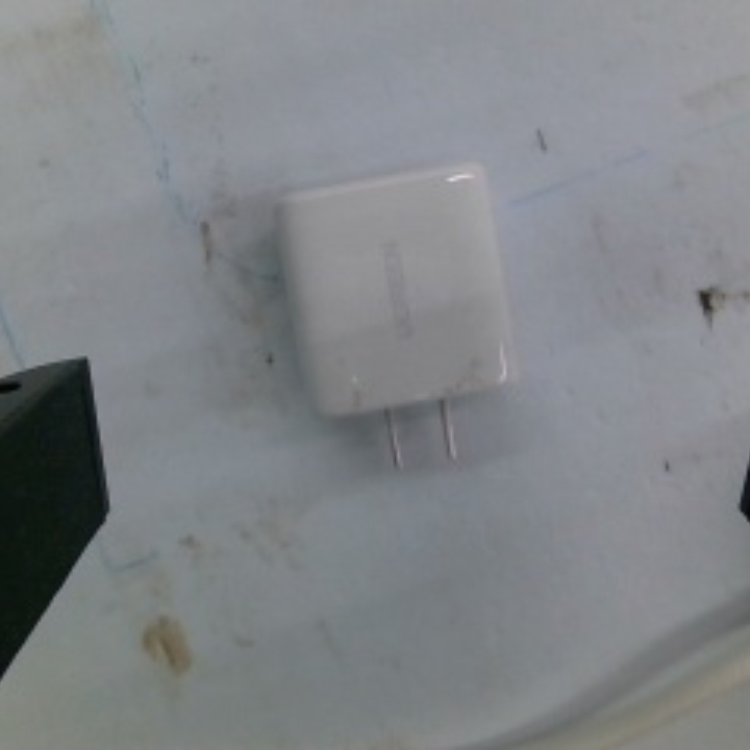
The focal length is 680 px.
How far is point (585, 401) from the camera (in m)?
0.172
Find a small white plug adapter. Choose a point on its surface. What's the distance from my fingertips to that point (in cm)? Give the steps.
Where the fingertips would meet: at (423, 387), depth ≈ 11.2 cm
Small white plug adapter: at (389, 242), depth ≈ 14.4 cm
Ahead = object depth - fingertip depth = 14.4 - 11.2 = 3.2 cm
Right of the fingertips ≈ -0.4 cm
Down from the fingertips ≈ -3.0 cm
Total distance = √(ahead² + right² + down²) = √(3.2² + (-0.4)² + (-3.0)²) = 4.4 cm
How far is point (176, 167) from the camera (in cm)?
16.8
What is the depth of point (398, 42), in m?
0.166
